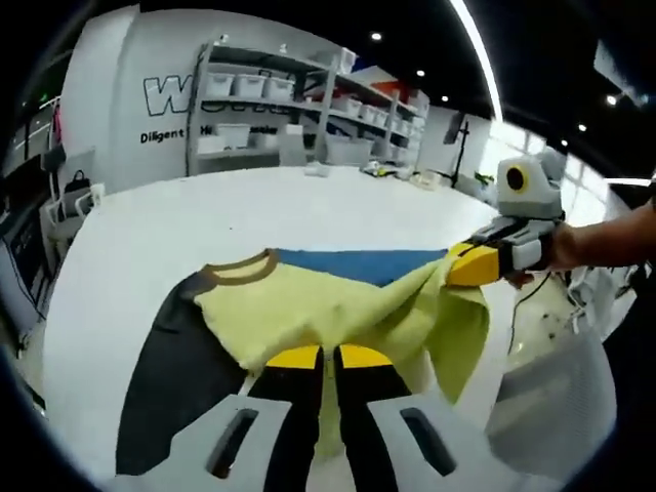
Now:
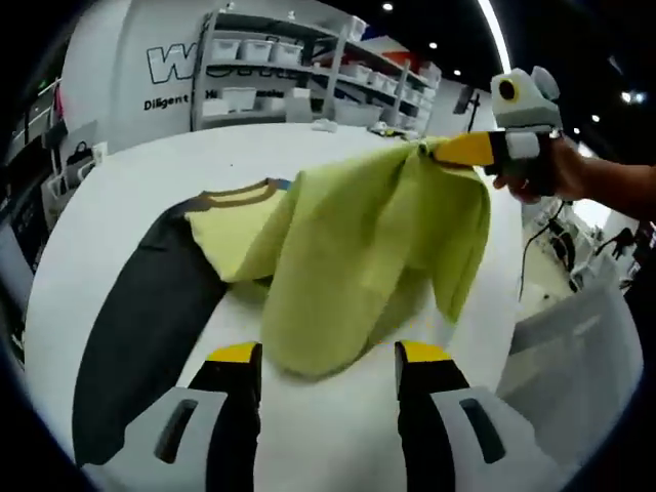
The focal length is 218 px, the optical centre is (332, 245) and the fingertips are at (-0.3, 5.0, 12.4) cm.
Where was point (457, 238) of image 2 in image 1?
[459, 339]
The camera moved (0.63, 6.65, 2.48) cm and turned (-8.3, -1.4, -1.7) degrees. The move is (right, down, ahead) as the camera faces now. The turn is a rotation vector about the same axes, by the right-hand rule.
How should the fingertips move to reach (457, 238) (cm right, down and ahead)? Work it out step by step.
In image 1: (459, 339)
Lens distortion: too large to triangulate
Depth: about 16.0 cm
Right of the camera: about 10.4 cm
Down from the camera: about -0.6 cm
From the fingertips = (right, down, depth) - fingertips = (10.4, -0.6, 16.0) - (-0.3, 5.0, 12.4) = (10.7, -5.6, 3.6) cm
Would the fingertips close on that exact spot? no
